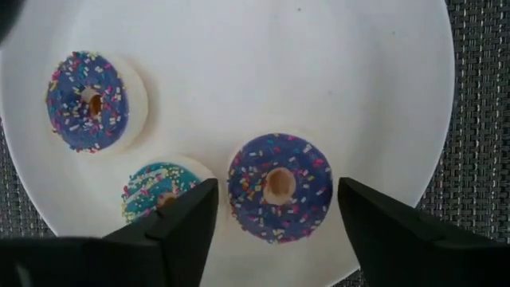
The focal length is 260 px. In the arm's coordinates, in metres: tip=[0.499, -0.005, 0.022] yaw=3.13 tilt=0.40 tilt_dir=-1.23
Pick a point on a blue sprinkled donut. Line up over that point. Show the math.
Blue sprinkled donut: at (280, 222)
Spot straight below the gripper: (280, 191)
Gap right in the picture: about 0.000 m
Gap up in the picture: about -0.014 m
Picture right, in the arm's axes = (cos(yaw), sin(yaw)) = (cos(3.13), sin(3.13)) = (-1.000, 0.012)
Picture up, in the arm's axes = (-sin(yaw), cos(yaw)) = (-0.012, -1.000)
Move = gap right * picture right + gap up * picture up = 0.000 * (-1.000, 0.012) + (-0.014) * (-0.012, -1.000) = (0.000, 0.014) m
Goal = tip + move = (0.499, -0.005) + (0.000, 0.014) = (0.499, 0.009) m
Length of the move = sqrt(0.000^2 + 0.014^2) = 0.014 m
Lined up already (within 0.02 m)? 0.014 < 0.02, so yes
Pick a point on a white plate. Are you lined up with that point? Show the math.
White plate: at (328, 68)
Spot straight below the gripper: (280, 191)
Gap right in the picture: about 0.022 m
Gap up in the picture: about 0.055 m
Picture right, in the arm's axes = (cos(yaw), sin(yaw)) = (cos(3.13), sin(3.13)) = (-1.000, 0.012)
Picture up, in the arm's axes = (-sin(yaw), cos(yaw)) = (-0.012, -1.000)
Move = gap right * picture right + gap up * picture up = 0.022 * (-1.000, 0.012) + 0.055 * (-0.012, -1.000) = (-0.023, -0.055) m
Goal = tip + move = (0.499, -0.005) + (-0.023, -0.055) = (0.476, -0.060) m
Length of the move = sqrt((-0.023)^2 + (-0.055)^2) = 0.060 m
Lined up (within 0.02 m)? 0.060 >= 0.02, so no
